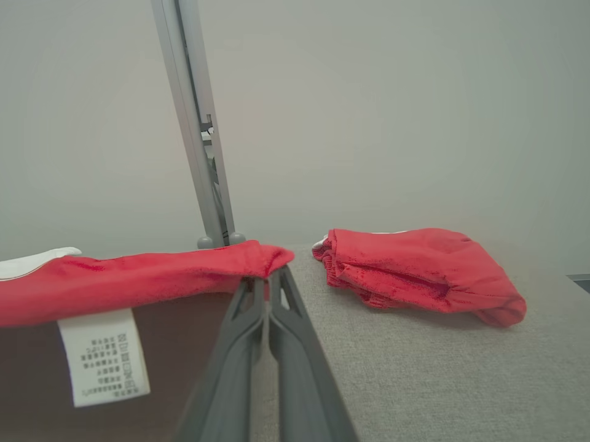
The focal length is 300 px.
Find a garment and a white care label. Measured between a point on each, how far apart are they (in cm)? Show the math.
Garment: at (425, 269), depth ≈ 24.0 cm
White care label: at (100, 336), depth ≈ 9.7 cm
Offset in the image plane ≈ 18.3 cm
Depth offset = 24.0 - 9.7 = 14.3 cm
Distance = √(offset in the image plane² + depth offset²) = √(18.3² + 14.3²) = 23.2 cm
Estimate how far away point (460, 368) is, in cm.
21.0
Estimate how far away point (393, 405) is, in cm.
19.1
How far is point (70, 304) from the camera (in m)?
0.096
